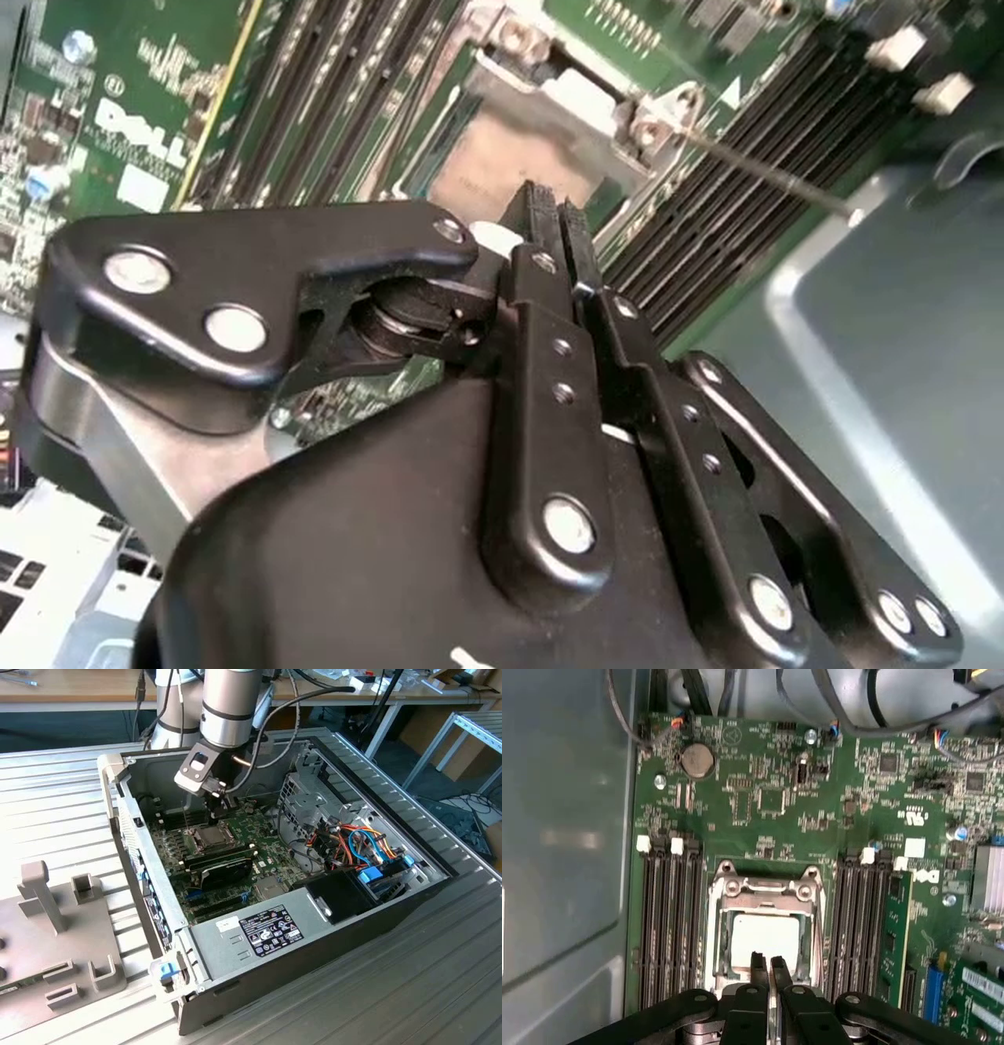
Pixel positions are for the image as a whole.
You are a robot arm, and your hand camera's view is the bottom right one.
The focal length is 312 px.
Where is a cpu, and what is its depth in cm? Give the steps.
Location: (765, 936)
Endpoints: (731, 943), (798, 944)
Size in pixels = √((798 - 731)² + (944 - 943)²) = 67 px
Real size ≈ 4.4 cm
Depth = focal length × real size / size in pixels = 312 × 4.4 / 67 = 20.5 cm
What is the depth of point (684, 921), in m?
0.207
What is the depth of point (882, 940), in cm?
20.5
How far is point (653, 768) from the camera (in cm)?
20.4
